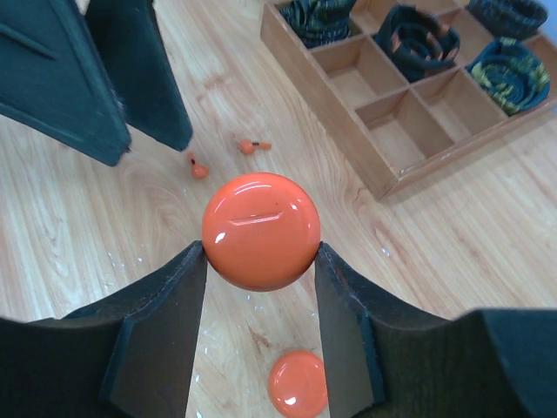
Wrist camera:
Pixel (196,372) has a depth from the camera of 265 millimeters.
Checking pixel (215,30) against pixel (244,281), the one with less depth is pixel (244,281).
Of pixel (392,214) and pixel (213,288), the one sitting further away is pixel (392,214).
A straight line from pixel (215,30) to pixel (244,281) would be 390 millimeters long.
In the real scene, pixel (392,214) and pixel (213,288) are separated by 198 millimeters, point to point.
Pixel (327,62) lies at a distance from pixel (332,28) of about 36 millimeters.
The camera depth at pixel (332,28) is 376 millimeters.
Pixel (327,62) sits 396 millimeters from the camera.
